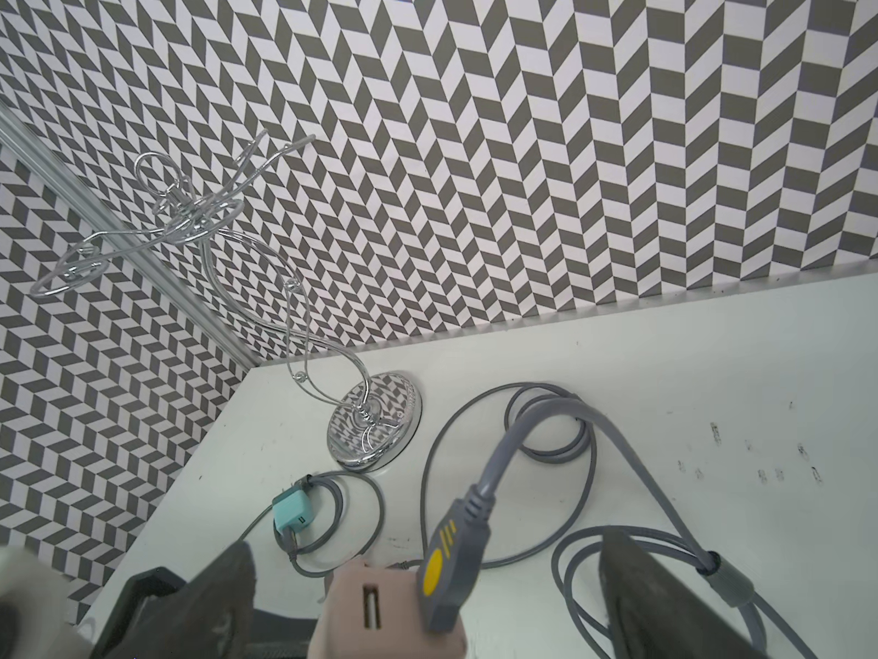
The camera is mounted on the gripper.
The teal charger @ (x=296, y=510) lies ahead of the gripper tips, along the gripper axis, by 0.24 metres.
In this image, the teal charger @ (x=296, y=510) sits on the gripper's left.
